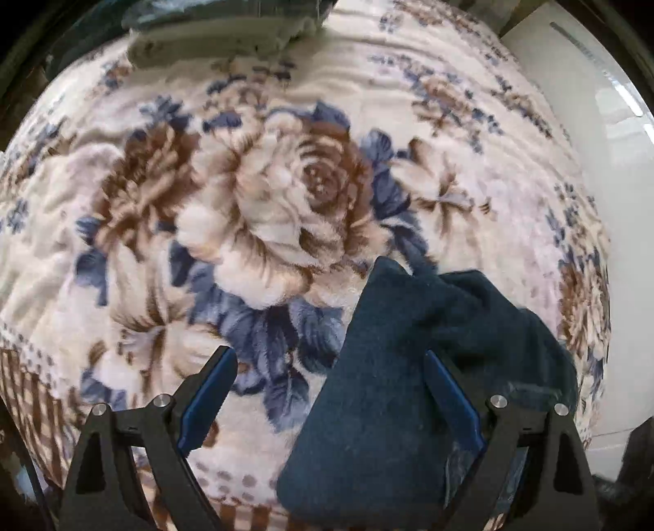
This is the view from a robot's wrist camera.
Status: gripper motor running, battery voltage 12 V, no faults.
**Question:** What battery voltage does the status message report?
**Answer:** The status message reports a battery voltage of 12 V.

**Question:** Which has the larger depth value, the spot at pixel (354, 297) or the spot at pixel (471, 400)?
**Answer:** The spot at pixel (354, 297)

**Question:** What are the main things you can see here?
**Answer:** Patterned blanket, dark cloth, gripper jaws, pale floor

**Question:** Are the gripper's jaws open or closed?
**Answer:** Open

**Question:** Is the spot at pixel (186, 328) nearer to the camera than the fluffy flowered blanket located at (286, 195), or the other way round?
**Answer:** The spot at pixel (186, 328)

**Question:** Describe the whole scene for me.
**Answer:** A soft cream blanket printed with large brown and blue flowers covers a surface and fills most of the view. A dark blue-green cloth lies on it near the two black gripper jaws, which have blue pads. A shiny pale floor shows on the right.

